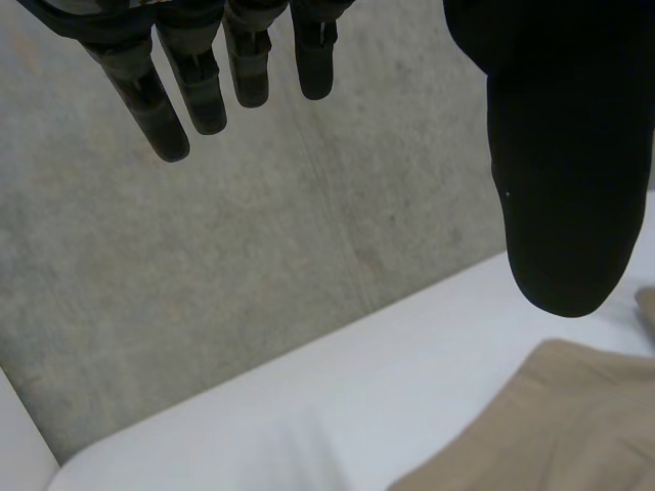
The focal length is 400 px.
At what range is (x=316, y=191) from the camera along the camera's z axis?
0.699 meters

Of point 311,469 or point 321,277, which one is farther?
point 321,277

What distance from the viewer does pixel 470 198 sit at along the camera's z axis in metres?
0.779

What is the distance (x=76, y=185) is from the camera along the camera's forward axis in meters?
0.603

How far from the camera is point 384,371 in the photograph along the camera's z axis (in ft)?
1.891

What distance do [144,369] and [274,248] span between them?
29.3cm

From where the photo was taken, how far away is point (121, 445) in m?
0.616

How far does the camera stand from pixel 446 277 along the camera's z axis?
78.1 cm

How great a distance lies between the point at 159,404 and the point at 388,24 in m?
0.761

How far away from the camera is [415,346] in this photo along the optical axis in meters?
0.609

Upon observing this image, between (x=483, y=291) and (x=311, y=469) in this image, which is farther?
(x=483, y=291)

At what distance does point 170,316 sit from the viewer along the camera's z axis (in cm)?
65.9

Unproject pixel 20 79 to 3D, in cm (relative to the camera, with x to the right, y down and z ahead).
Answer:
(-44.1, -24.4, 57.1)

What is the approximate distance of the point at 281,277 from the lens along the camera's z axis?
70.0 centimetres

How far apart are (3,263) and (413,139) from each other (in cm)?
69.1

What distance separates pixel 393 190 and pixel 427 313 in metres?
0.228

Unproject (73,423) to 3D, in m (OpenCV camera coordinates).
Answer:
(-0.409, 0.281, 0.638)

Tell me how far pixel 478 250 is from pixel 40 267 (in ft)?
2.493

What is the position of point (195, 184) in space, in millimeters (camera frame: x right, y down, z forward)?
(-213, -104, 646)

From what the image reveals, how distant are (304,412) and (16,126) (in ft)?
1.908

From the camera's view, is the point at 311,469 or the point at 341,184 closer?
the point at 311,469
